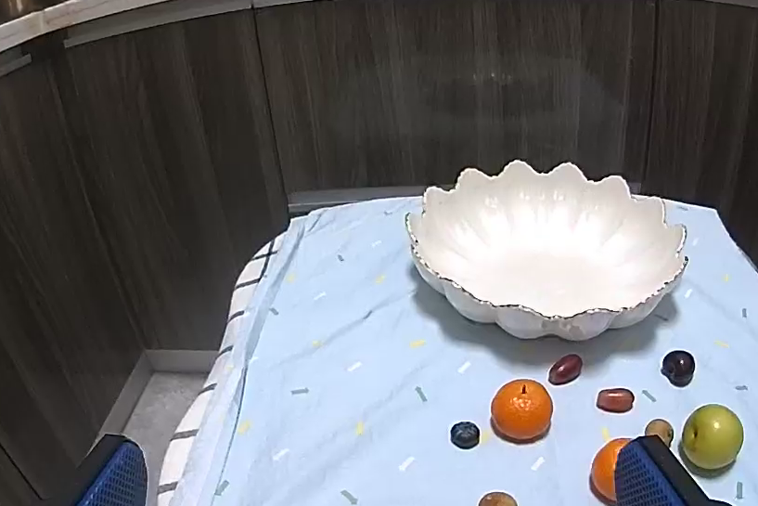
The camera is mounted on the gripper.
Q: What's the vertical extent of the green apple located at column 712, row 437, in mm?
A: approximately 39 mm
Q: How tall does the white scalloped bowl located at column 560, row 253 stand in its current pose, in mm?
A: approximately 60 mm
